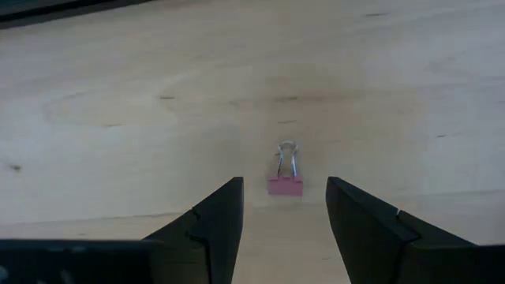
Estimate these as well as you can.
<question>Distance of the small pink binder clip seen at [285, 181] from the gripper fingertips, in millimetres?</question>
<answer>About 10 mm straight-line.</answer>
